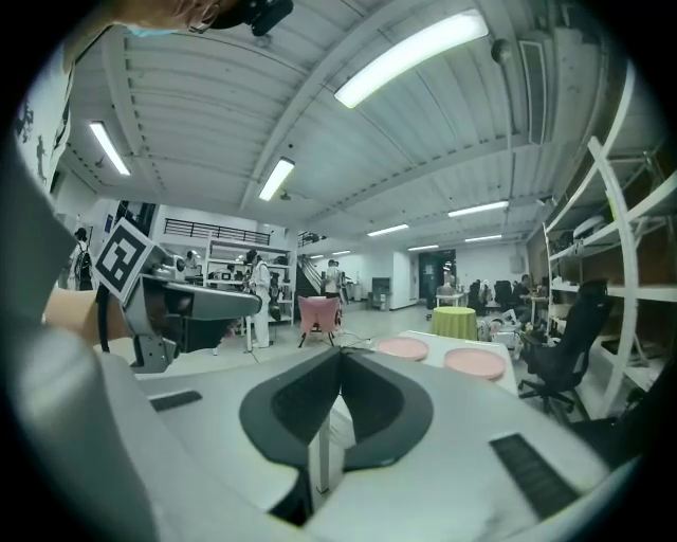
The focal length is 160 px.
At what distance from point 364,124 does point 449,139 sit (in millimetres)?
1109

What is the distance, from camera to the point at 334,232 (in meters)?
5.402

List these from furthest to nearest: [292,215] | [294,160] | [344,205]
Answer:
1. [292,215]
2. [344,205]
3. [294,160]

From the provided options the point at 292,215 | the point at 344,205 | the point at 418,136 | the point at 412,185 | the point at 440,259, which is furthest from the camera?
the point at 440,259

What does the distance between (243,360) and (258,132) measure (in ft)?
9.813

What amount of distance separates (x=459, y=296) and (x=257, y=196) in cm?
545.0

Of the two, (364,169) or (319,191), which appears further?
(319,191)

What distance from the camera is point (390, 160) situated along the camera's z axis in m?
2.070

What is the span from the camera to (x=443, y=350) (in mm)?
629

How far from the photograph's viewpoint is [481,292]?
4.070 m

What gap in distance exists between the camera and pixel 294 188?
297.6 centimetres

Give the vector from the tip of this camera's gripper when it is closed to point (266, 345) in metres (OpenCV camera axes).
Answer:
(-1.174, 1.232, 2.188)

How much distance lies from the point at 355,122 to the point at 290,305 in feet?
12.791

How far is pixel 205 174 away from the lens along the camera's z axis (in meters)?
2.169

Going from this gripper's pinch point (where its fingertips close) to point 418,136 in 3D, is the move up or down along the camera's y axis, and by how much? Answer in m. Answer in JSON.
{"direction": "up", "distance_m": 1.689}

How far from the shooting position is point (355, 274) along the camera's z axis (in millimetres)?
6153

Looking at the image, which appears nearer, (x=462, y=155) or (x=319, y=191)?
(x=462, y=155)

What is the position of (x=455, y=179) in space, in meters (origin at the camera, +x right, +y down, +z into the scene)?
(2.052, -1.534, 2.222)

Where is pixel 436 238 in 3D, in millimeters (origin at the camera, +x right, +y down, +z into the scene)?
(3643, -1039, 5358)

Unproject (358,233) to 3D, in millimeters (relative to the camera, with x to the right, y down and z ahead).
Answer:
(695, -1198, 5651)

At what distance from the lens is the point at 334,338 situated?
2969 mm

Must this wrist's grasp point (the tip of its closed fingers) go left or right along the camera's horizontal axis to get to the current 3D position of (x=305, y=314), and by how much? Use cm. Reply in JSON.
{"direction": "left", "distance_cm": 52.5}

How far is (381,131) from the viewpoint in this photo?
1565 mm

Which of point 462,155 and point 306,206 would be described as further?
point 306,206

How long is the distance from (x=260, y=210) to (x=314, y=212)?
142.8cm

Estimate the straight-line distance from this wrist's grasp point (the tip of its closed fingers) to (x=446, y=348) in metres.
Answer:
0.841

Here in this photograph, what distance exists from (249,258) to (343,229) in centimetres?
351.2
